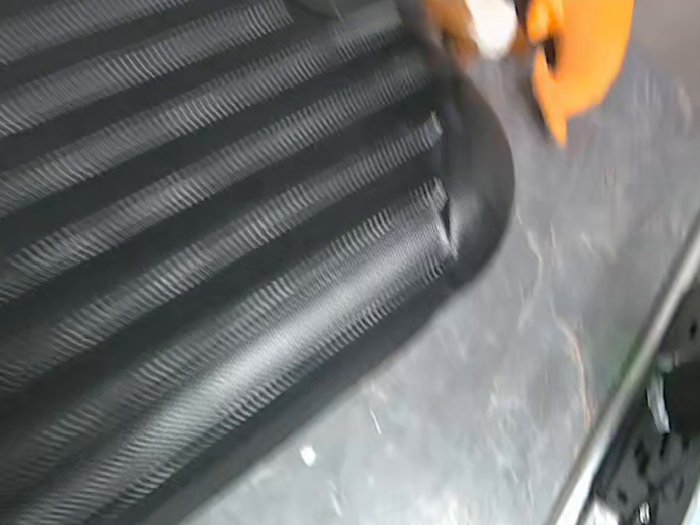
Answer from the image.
Input: I'm wondering how far the spot at pixel (657, 61) is from the spot at pixel (552, 470). Report lengths in mm. A rough figure will do. Number only.
Output: 381
Input: Is it the spot at pixel (657, 61) or the spot at pixel (372, 436) that's closer to the camera?
Output: spot at pixel (372, 436)
Input: Is it the spot at pixel (488, 390) or the spot at pixel (583, 160) that's closer to the camera?
Output: spot at pixel (488, 390)
Input: What's the z-distance of the spot at pixel (493, 380) from the camera in mm? A rough figure will do. Number only.
Output: 457
Input: What distance separates the spot at pixel (552, 470) from the camera in mm? A rough figure will do. Number only.
Output: 450
Input: Checking: how far is the spot at pixel (657, 428) from my camera right now in mm? A rough figure will do. Number only.
Output: 470
Input: How far does the spot at pixel (372, 436) sit from the spot at pixel (583, 160) in mm? A rough figure will do. Number only.
Output: 283
